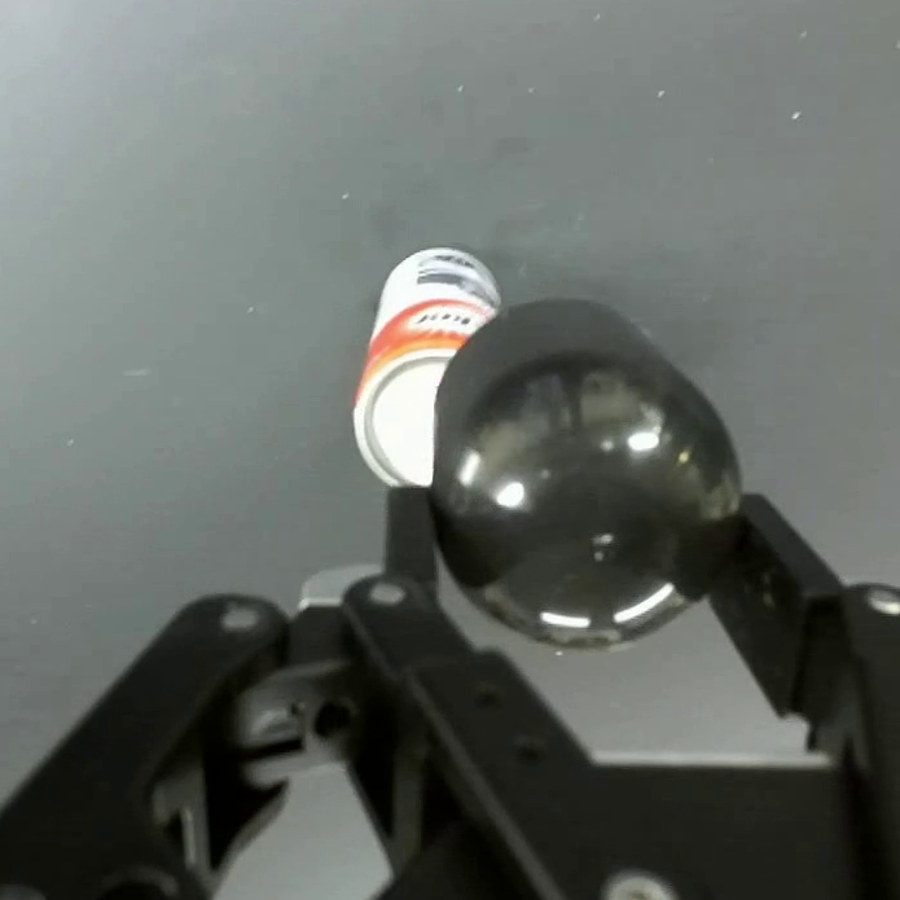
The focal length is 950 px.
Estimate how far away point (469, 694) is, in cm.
9.6
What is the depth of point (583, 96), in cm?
39.2
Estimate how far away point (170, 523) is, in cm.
48.1
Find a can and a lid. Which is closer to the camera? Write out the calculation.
Can: at (429, 326), depth ≈ 30.5 cm
Lid: at (585, 464), depth ≈ 14.5 cm
Compare the depths: 14.5 < 30.5
Closer: lid
